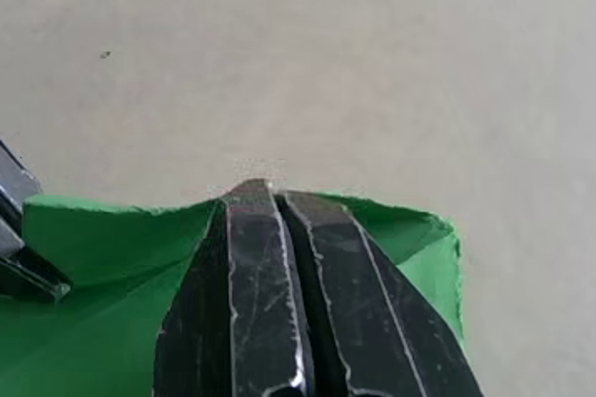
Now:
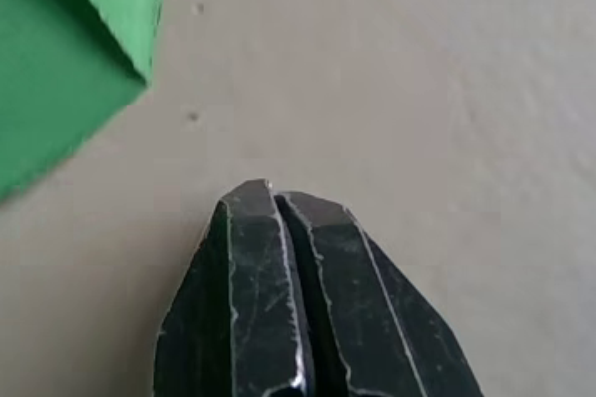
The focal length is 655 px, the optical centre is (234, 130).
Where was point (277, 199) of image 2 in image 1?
on the gripper
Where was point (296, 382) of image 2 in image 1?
on the gripper
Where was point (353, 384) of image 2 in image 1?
on the gripper
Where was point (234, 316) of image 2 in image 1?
on the gripper
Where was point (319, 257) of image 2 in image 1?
on the gripper
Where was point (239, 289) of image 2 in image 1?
on the gripper
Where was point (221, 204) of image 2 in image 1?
on the gripper
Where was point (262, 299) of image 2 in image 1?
on the gripper
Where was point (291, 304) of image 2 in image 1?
on the gripper
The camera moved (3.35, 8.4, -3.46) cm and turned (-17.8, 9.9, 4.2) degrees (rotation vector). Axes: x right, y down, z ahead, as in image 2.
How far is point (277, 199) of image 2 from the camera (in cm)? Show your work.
In image 1: it moves with the camera, so can't triangulate
Estimated depth ≈ 9.3 cm
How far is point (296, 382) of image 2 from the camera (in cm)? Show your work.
In image 1: it moves with the camera, so can't triangulate
Estimated depth ≈ 5.9 cm
